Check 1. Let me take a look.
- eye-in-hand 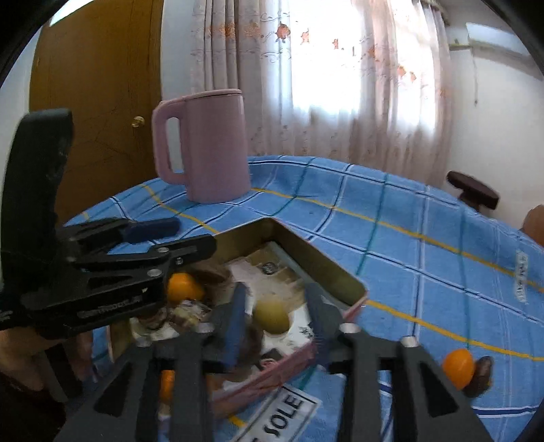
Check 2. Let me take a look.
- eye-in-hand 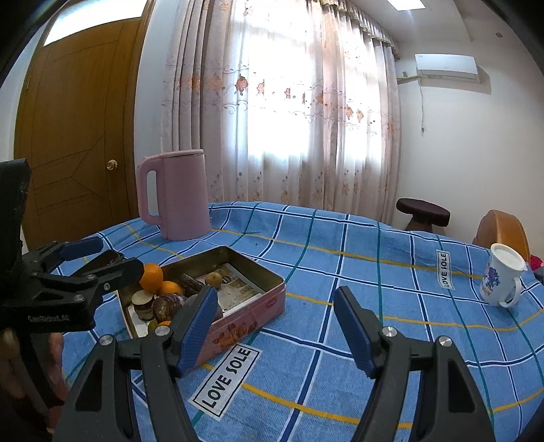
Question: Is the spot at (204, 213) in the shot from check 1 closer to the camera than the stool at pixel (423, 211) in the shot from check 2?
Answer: yes

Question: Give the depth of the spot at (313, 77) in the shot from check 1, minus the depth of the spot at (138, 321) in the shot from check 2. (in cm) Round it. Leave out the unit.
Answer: 66

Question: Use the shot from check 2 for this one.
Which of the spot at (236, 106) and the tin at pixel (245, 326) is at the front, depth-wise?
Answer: tin at pixel (245, 326)

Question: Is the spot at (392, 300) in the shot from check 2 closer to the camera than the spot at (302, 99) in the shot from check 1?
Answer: yes

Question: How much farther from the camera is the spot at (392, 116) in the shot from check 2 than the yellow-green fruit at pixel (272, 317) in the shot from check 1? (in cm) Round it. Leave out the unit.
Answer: 167

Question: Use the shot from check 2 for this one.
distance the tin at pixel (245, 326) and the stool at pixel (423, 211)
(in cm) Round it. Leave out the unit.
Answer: 197

